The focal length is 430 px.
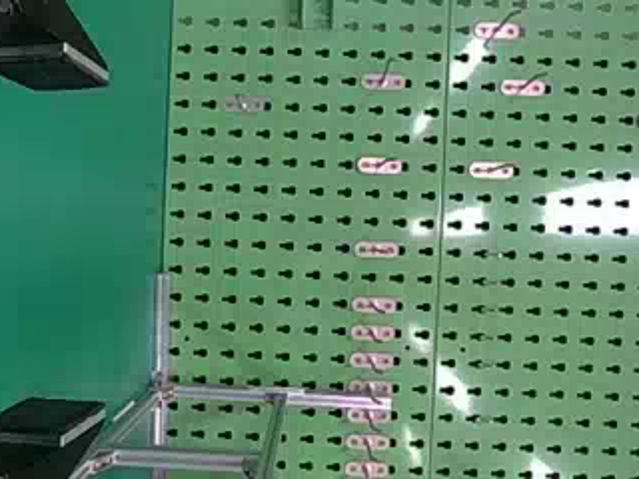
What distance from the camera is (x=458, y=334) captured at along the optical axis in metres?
0.774

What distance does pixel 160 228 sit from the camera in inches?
29.78

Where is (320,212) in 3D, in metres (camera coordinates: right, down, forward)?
(0.001, -0.048, 0.770)

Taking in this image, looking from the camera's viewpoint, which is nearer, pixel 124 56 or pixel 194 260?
pixel 124 56

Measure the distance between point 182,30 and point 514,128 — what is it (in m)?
0.617

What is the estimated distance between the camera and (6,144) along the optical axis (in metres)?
0.383

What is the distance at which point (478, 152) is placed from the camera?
2.529ft

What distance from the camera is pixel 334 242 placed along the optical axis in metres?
0.771

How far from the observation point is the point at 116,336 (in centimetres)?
61.0

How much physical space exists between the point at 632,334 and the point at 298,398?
1.997 ft

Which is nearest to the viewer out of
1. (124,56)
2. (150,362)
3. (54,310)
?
(54,310)

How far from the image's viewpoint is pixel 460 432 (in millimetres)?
776

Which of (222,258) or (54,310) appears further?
(222,258)

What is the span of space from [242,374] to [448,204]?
478 millimetres

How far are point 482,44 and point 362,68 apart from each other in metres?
0.217

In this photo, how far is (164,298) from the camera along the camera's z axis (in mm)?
756

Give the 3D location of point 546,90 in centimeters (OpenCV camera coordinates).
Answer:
(40.5, -26.6, 77.3)

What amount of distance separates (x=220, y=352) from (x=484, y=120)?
628 mm

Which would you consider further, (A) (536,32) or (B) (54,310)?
(A) (536,32)

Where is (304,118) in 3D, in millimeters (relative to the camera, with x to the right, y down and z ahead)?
(-27, -215, 769)

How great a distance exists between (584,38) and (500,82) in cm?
16.8

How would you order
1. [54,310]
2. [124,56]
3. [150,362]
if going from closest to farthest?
[54,310], [124,56], [150,362]

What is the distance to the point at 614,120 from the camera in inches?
30.31
